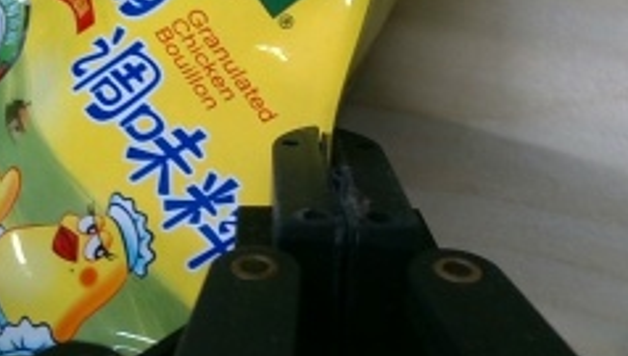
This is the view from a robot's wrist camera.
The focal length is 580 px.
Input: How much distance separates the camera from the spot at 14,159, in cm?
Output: 11.5cm.
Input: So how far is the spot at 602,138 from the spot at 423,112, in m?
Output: 0.032m.
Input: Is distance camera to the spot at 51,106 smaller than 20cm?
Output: Yes.
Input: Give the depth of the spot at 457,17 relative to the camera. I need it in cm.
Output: 11.8cm.
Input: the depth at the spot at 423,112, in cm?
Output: 11.8cm.
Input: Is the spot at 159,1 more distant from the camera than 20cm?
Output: No.
